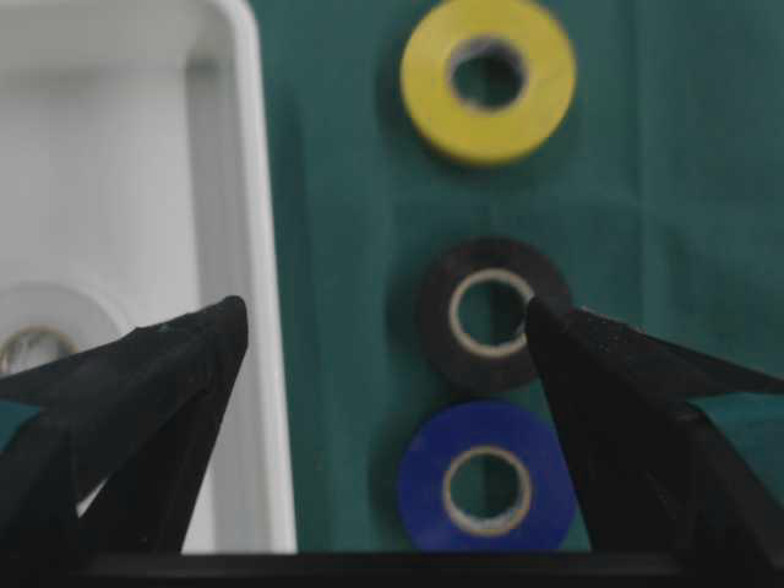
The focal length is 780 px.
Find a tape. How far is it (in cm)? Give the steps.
Pixel: (516, 31)
Edge pixels: (402, 82), (575, 82)
Span in pixels = 575 − 402 = 173 px
True span ≈ 7.4 cm
Distance from the camera = focal length × true span / span in pixels = 780 × 7.4 / 173 = 33.4 cm
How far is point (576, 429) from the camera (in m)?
0.140
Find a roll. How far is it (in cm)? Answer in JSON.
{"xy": [474, 366], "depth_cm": 32.7}
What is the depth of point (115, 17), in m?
0.326
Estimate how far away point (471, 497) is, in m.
0.341
